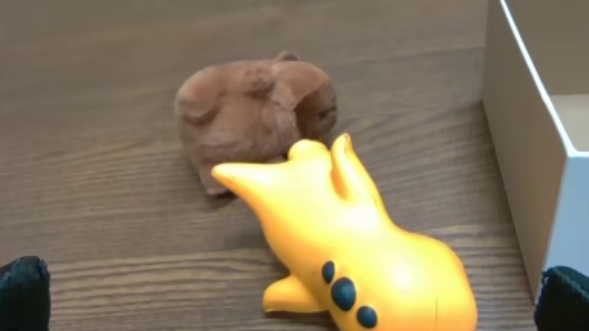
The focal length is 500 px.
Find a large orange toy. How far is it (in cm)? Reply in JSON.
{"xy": [380, 275], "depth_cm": 20.4}
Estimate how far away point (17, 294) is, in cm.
8.3
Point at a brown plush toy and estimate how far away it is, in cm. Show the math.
Location: (257, 104)
Edges: (185, 147), (320, 71)
Span in pixels = sqrt((320 - 185)^2 + (147 - 71)^2) = 155 px
Actual span: about 10.4 cm
Depth = focal length * actual span / span in pixels = 500 * 10.4 / 155 = 33.5 cm
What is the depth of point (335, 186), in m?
0.249
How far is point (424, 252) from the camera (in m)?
0.216
